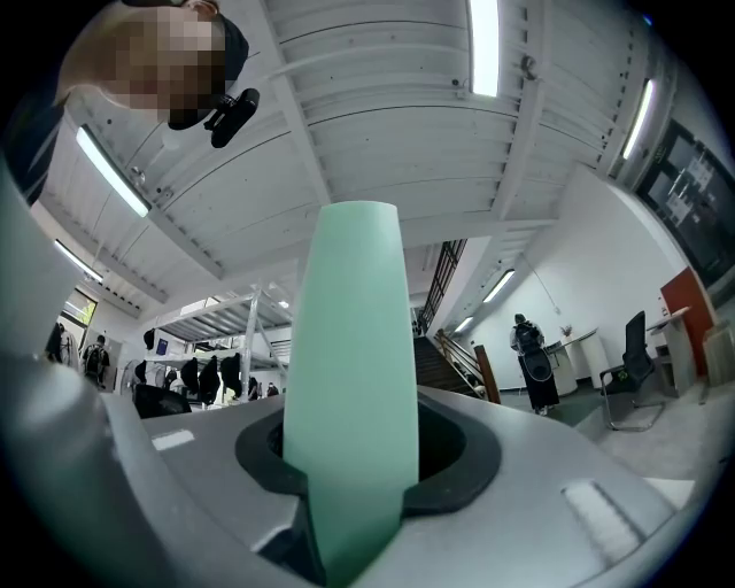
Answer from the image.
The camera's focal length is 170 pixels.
Operator: how far pixel (307, 204) from pixel (456, 183)
Options: 1.60 m | 2.60 m | 4.22 m
Robot: 1.60 m
Operator: What is the distance between pixel (525, 260) and pixel (530, 304), measured point to point?
Options: 0.84 m | 1.85 m | 1.25 m
Robot: 0.84 m
Operator: From where the camera stands, is pixel (456, 183) or pixel (530, 304) closer?
Options: pixel (456, 183) | pixel (530, 304)
Robot: pixel (456, 183)
Operator: Which would the camera see as farther away: pixel (417, 294) or pixel (525, 260)?
Options: pixel (525, 260) | pixel (417, 294)
Robot: pixel (417, 294)
Operator: How far would I have to move to get from pixel (315, 217) to pixel (415, 287) in a straight line?
Options: 44.04 m | 11.87 m | 22.86 m | 6.16 m
Robot: 6.16 m
